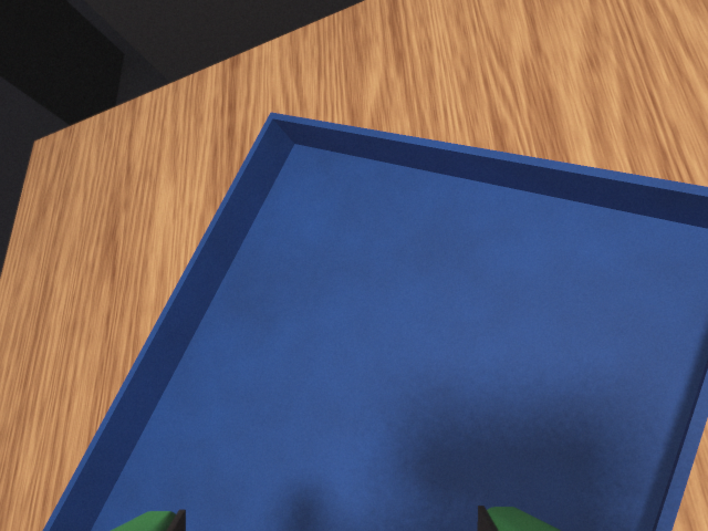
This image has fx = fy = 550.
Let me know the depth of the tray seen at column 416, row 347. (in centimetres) ~27.0 cm.
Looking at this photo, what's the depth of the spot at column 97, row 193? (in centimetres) ~43.1 cm.
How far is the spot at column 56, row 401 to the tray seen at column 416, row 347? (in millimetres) ~248 mm.
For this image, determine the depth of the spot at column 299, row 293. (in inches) ~12.3 in.
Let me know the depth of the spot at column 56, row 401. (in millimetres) ~362 mm.
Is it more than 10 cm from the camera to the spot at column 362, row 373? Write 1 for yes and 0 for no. 1
